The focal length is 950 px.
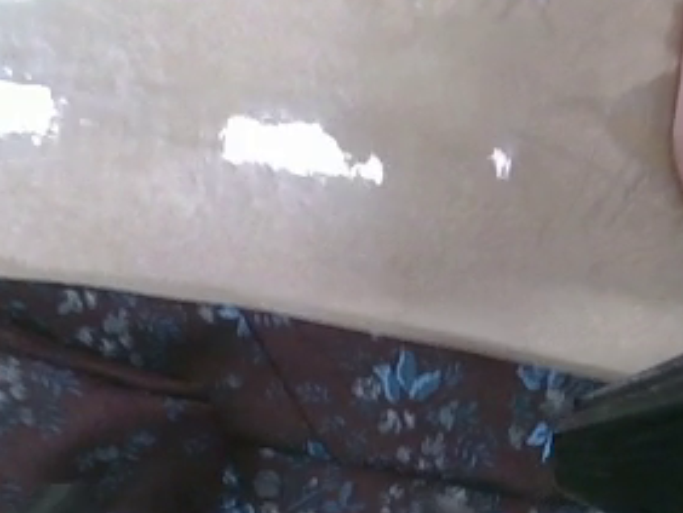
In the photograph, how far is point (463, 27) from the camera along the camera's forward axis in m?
0.23

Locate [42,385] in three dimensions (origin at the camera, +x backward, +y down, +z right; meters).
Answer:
(-0.179, 0.025, -0.058)

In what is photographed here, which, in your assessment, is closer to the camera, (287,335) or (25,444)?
(25,444)

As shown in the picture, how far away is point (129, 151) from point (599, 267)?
0.386 feet

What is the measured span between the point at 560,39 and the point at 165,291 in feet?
0.37

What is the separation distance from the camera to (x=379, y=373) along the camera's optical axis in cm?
21.7

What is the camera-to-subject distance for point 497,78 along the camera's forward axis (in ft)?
0.77

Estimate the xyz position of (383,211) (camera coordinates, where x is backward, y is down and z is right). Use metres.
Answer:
(-0.230, -0.010, 0.010)

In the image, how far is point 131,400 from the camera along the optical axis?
0.590 ft

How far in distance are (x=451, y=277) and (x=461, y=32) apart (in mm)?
58

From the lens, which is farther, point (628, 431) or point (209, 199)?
point (209, 199)

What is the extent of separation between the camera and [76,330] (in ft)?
0.68

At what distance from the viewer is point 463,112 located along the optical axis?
0.23m

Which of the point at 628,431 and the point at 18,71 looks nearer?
the point at 628,431

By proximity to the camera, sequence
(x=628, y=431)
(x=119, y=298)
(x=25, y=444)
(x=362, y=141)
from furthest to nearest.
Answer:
(x=362, y=141), (x=119, y=298), (x=25, y=444), (x=628, y=431)

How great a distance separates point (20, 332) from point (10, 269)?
0.03 metres

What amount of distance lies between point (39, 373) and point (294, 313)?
0.220 ft

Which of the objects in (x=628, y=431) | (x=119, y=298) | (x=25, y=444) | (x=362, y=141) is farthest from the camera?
(x=362, y=141)

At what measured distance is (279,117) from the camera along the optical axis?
0.740ft

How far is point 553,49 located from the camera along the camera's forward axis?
23.7cm

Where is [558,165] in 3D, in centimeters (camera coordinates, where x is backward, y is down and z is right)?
(-23.7, -2.2, 5.3)

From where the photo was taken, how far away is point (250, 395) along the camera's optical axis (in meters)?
0.21
